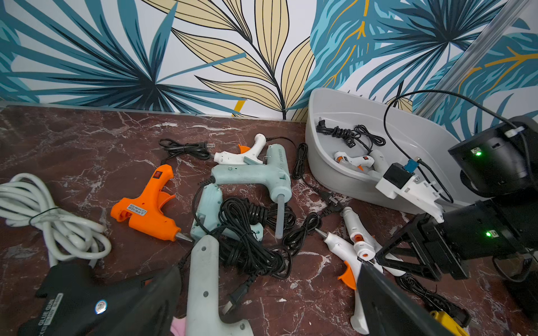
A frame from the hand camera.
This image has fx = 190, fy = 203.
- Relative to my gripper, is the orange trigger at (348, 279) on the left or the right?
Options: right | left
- right
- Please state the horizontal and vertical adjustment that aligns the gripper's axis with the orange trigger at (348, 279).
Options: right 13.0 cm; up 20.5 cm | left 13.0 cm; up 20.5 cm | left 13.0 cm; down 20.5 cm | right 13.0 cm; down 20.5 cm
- right 13.0 cm; down 20.5 cm
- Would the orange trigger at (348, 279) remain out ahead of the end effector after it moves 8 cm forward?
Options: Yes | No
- Yes
